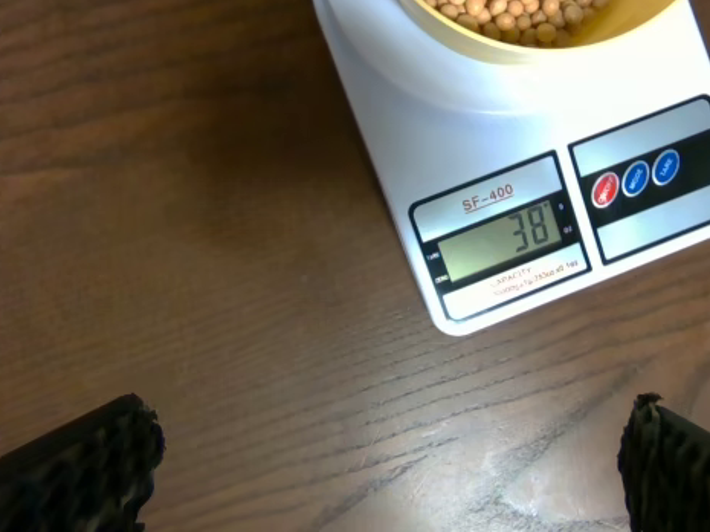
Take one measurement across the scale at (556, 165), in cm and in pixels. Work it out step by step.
Physical span ≈ 15.1 cm
Edge pixels: (375, 163), (703, 41)
Span in the image = √((703 − 375)² + (163 − 41)²) = 350 px
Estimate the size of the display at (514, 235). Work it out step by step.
Physical span ≈ 5.1 cm
Edge pixels: (445, 261), (555, 220)
Span in the image = √((555 − 445)² + (261 − 220)²) = 117 px
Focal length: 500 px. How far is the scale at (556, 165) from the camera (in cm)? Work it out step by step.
Distance from the camera = focal length × physical span ÷ span in the image = 500 × 15.1 ÷ 350 = 21.6 cm
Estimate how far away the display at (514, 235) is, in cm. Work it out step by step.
Distance from the camera = focal length × physical span ÷ span in the image = 500 × 5.1 ÷ 117 = 21.8 cm
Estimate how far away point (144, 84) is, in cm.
22.1
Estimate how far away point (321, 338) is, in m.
0.228
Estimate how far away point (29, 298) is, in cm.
22.0
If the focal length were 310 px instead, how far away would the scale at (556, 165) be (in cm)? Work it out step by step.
Distance from the camera = focal length × physical span ÷ span in the image = 310 × 15.1 ÷ 350 = 13.4 cm
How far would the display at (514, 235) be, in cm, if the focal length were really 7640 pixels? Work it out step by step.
Distance from the camera = focal length × physical span ÷ span in the image = 7640 × 5.1 ÷ 117 = 333.0 cm
